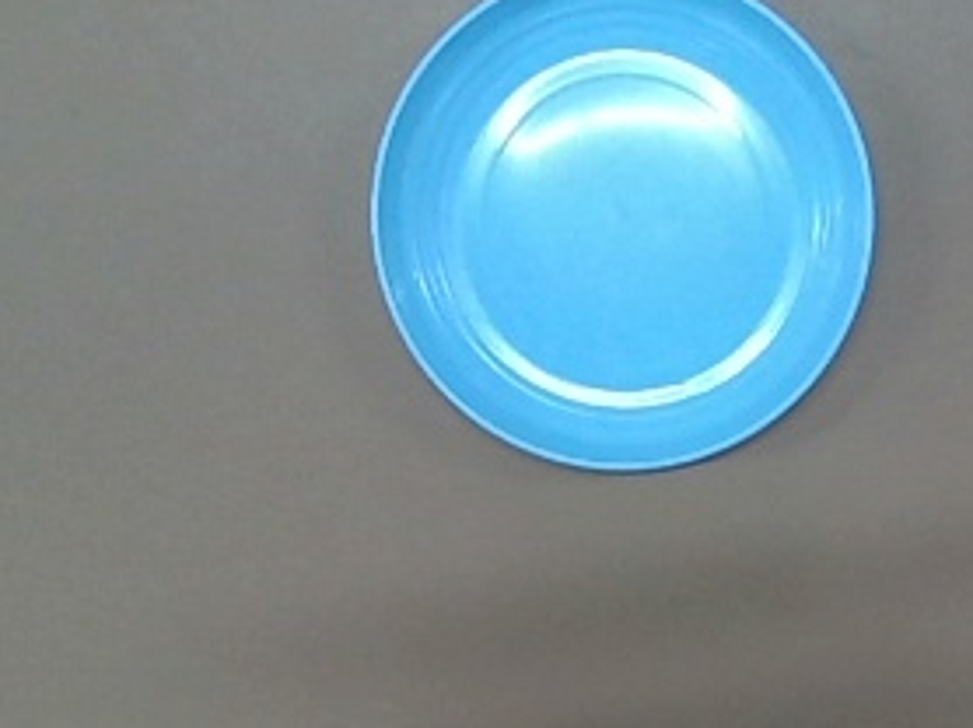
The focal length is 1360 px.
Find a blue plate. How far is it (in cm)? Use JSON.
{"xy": [624, 201], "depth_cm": 55.2}
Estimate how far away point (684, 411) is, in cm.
56.2
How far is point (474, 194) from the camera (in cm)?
55.0
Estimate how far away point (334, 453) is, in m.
0.580
